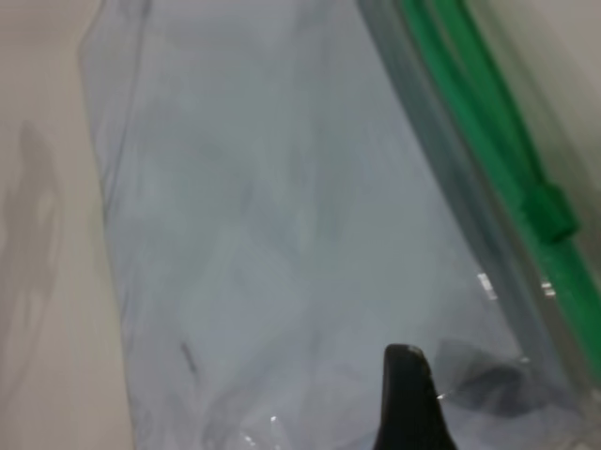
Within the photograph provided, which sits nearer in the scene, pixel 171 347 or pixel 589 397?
pixel 589 397

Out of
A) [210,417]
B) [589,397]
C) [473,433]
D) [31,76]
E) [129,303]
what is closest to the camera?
[589,397]

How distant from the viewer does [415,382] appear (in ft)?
0.346

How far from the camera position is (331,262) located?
7.46 inches

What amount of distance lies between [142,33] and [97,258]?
0.434 feet

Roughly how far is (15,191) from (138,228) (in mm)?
232

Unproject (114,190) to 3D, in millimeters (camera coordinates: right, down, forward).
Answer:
(-104, -23, 329)

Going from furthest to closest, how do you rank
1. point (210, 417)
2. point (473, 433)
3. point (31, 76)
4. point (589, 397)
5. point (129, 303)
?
point (31, 76)
point (129, 303)
point (210, 417)
point (473, 433)
point (589, 397)

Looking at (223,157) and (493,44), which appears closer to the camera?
(493,44)

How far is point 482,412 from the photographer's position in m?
0.150

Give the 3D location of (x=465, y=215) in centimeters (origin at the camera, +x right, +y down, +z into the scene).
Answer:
(4.6, -0.4, 15.6)

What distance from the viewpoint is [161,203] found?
0.930 feet

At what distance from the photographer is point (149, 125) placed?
0.297 m

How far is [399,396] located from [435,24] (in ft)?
0.369

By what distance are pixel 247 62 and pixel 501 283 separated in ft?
0.453

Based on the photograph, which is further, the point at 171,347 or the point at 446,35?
the point at 171,347

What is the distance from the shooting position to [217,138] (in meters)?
0.247

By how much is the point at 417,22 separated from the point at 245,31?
87 mm

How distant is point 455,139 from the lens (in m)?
0.160

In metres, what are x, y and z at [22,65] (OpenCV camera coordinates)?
(-0.228, -0.138, 0.481)

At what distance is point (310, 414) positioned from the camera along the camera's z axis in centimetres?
19.4

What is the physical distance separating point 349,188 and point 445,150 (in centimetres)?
3.5

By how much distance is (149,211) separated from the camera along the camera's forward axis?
0.292 m
